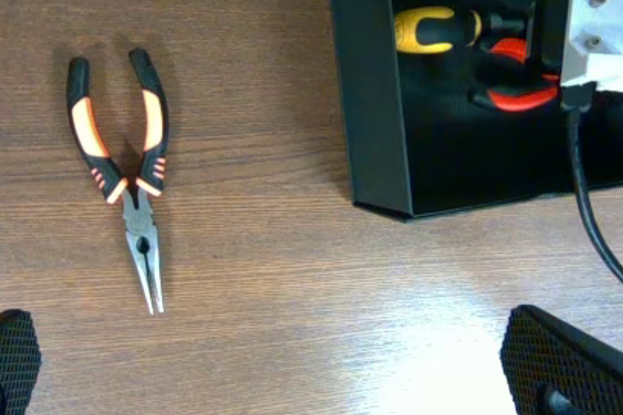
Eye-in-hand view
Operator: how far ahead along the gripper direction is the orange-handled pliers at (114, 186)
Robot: 7.5 in.
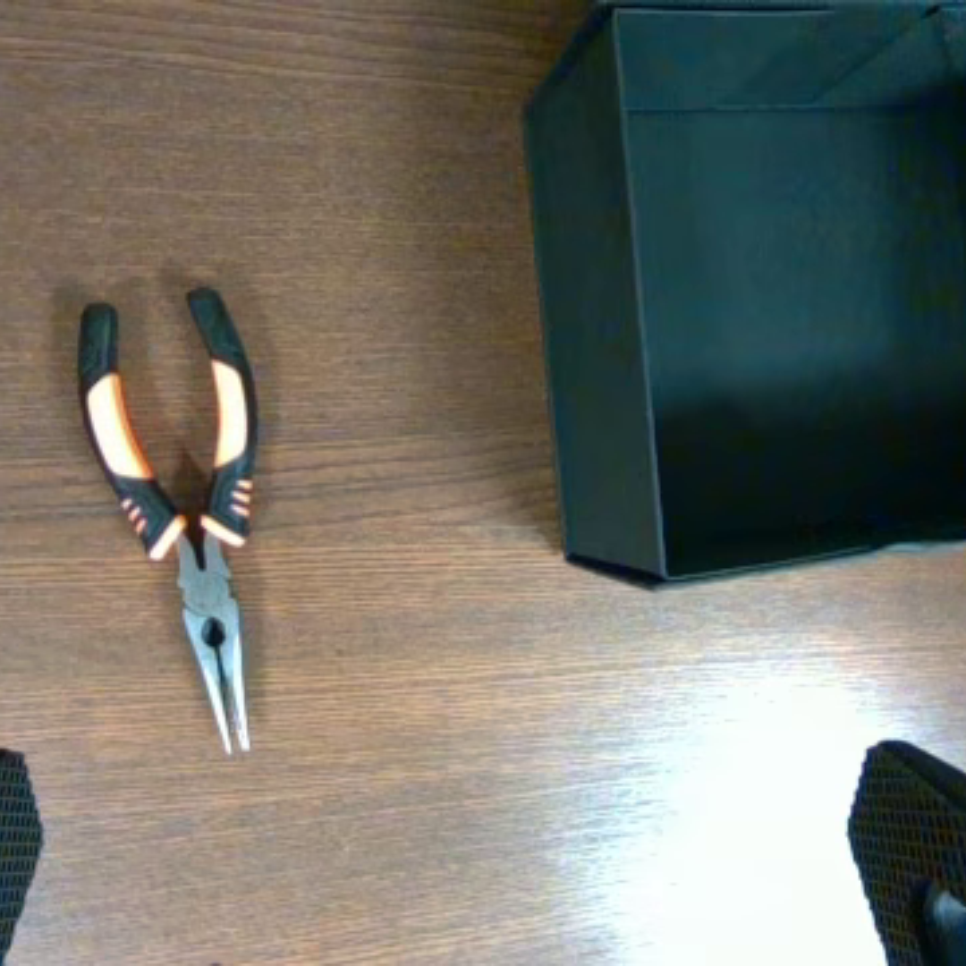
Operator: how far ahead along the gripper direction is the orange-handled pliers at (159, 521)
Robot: 7.6 in.
